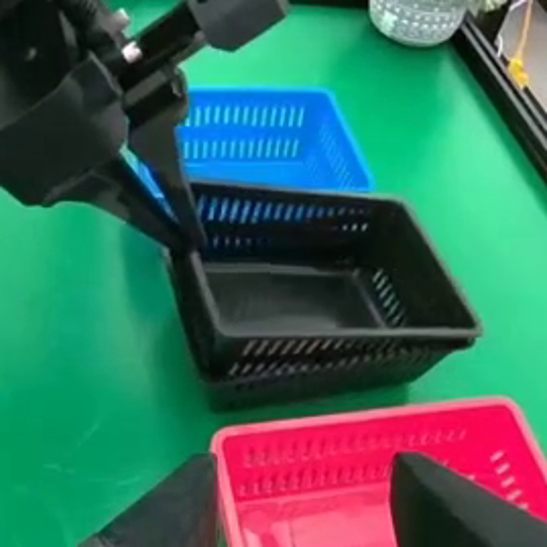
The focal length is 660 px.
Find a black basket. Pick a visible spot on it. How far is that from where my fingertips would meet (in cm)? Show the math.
Where the fingertips would meet: at (305, 481), depth ≈ 10.9 cm
Black basket: at (326, 312), depth ≈ 41.0 cm
Ahead = object depth - fingertip depth = 41.0 - 10.9 = 30.1 cm
Right of the fingertips ≈ 4.2 cm
Down from the fingertips ≈ -5.4 cm
Distance = sqrt(ahead^2 + right^2 + down^2) = sqrt(30.1^2 + 4.2^2 + (-5.4)^2) = 30.9 cm
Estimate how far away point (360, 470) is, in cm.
32.7
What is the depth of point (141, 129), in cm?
26.3
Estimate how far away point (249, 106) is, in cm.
45.7
